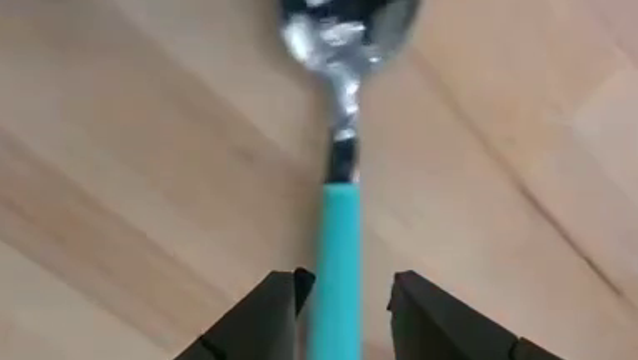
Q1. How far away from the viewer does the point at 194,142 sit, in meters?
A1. Somewhere near 0.151 meters.

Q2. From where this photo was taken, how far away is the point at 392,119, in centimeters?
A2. It's 16.0 centimeters away.

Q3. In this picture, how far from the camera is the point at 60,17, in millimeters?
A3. Close to 137 millimeters.

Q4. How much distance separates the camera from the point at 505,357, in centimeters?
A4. Around 6.8 centimeters.

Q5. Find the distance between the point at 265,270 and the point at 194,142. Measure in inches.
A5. That's roughly 1.7 inches.

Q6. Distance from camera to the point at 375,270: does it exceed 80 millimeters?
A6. Yes.

